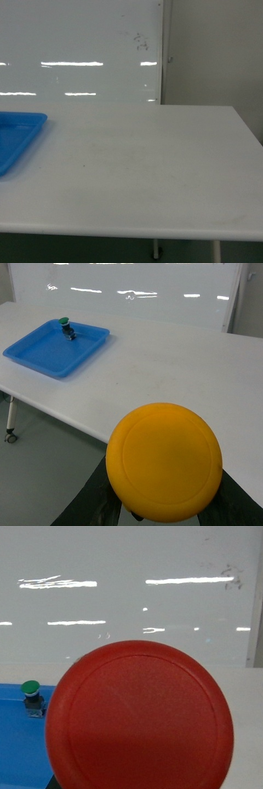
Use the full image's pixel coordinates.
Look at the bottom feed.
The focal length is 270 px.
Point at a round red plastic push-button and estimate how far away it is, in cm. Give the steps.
Position in the image: (139, 732)
Edge pixels: (45, 735), (233, 735)
Apparent size = 233 - 45 = 188 px
Real size: about 4.4 cm
Depth = focal length * real size / apparent size = 270 * 4.4 / 188 = 6.3 cm
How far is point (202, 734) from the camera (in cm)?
6.1
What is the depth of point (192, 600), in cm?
66.5
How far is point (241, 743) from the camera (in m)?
0.488
